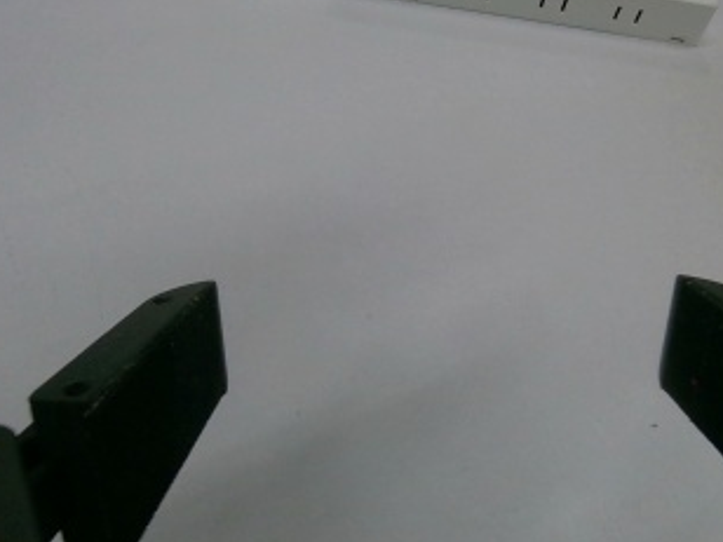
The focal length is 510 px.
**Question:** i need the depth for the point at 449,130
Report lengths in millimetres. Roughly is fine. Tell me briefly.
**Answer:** Roughly 220 mm from the viewpoint.

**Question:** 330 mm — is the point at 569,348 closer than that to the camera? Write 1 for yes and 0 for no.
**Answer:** 1

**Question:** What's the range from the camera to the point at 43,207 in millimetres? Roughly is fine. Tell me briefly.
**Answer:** Close to 175 mm.

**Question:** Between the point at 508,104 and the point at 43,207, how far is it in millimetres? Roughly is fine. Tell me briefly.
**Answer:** Best guess: 194 mm.

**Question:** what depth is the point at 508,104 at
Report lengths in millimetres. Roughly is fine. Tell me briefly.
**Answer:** That's 236 mm.

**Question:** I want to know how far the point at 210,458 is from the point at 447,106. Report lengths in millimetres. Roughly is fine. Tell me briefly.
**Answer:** Straight line: 177 mm.

